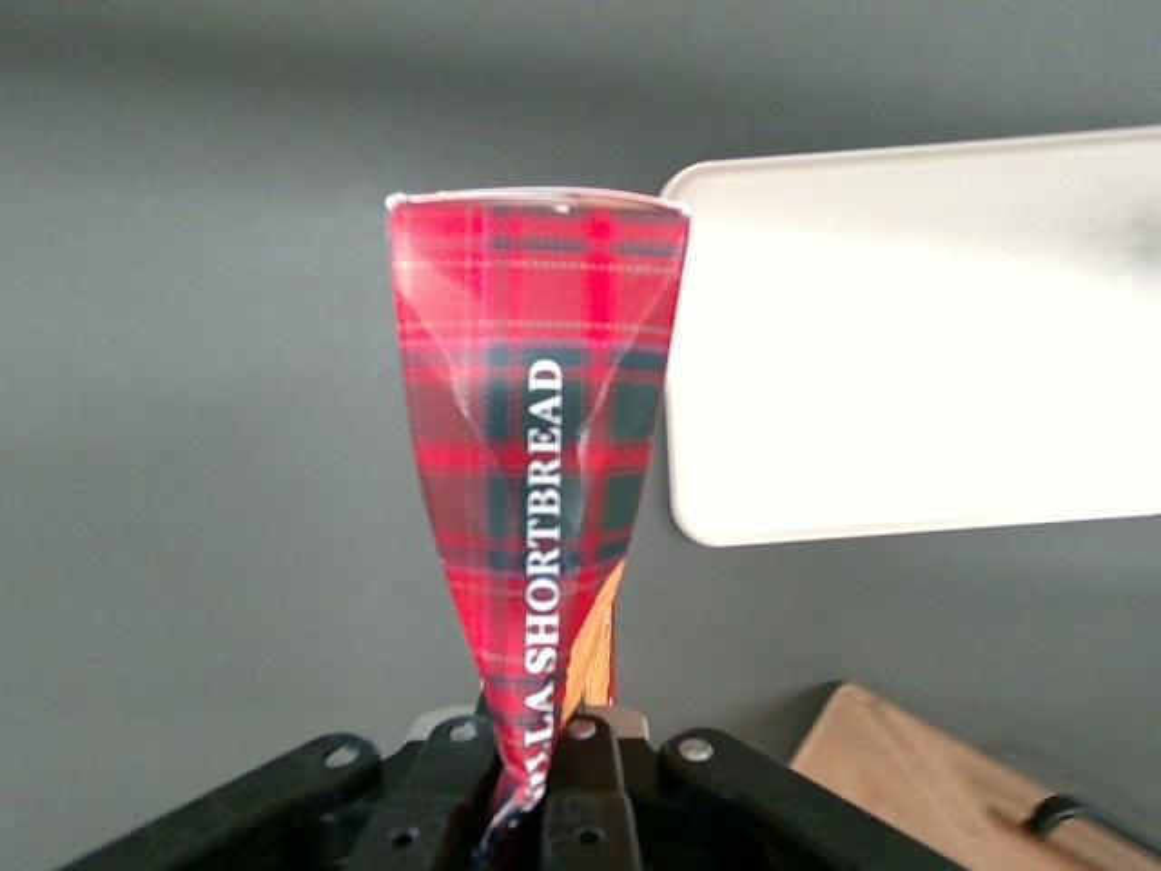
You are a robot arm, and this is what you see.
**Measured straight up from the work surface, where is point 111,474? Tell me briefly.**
It's 0.0 cm up.

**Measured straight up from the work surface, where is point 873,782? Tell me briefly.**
Its height is 9.5 cm.

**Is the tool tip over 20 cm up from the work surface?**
Yes

